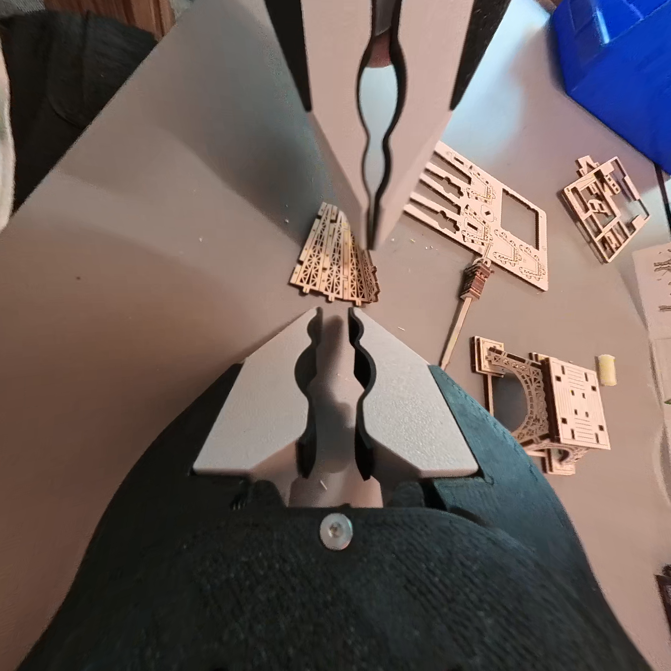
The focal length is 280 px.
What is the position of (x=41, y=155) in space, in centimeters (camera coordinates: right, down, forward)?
(-17.1, -10.5, 16.4)

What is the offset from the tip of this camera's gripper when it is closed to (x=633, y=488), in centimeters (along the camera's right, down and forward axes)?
(23.3, 13.4, 6.8)

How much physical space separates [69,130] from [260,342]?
0.591ft

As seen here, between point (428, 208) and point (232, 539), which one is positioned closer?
point (232, 539)

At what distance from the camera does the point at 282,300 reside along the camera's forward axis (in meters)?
0.15

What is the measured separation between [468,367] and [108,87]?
11.61 inches

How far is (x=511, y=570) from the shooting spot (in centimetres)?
4.5

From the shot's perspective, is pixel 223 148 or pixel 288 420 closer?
pixel 288 420

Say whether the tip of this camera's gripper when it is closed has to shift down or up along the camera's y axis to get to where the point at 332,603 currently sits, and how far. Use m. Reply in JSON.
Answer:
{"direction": "down", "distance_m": 0.054}

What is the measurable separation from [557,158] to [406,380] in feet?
1.27

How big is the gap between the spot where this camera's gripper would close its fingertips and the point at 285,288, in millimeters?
30

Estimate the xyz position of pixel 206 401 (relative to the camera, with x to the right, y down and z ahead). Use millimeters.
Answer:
(-37, 19, 80)

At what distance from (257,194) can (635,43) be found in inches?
18.83

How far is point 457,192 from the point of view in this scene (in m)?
0.23

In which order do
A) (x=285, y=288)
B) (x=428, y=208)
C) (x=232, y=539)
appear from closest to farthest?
(x=232, y=539) → (x=285, y=288) → (x=428, y=208)

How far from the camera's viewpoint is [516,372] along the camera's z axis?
0.576 ft

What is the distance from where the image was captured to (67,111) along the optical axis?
0.17m

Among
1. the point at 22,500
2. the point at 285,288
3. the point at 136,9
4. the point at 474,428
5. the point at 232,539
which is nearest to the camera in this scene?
the point at 232,539

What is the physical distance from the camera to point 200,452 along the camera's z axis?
0.219 feet

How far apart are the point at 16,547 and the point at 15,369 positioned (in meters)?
0.06

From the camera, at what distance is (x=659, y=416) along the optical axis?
260 millimetres

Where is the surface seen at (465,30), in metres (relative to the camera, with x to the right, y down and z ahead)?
(0.047, -0.110, 0.101)

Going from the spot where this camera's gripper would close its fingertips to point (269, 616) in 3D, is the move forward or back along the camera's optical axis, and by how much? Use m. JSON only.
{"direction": "back", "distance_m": 0.112}

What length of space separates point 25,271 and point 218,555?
5.47 inches

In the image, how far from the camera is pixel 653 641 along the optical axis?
0.19 meters

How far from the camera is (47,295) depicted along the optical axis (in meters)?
0.11
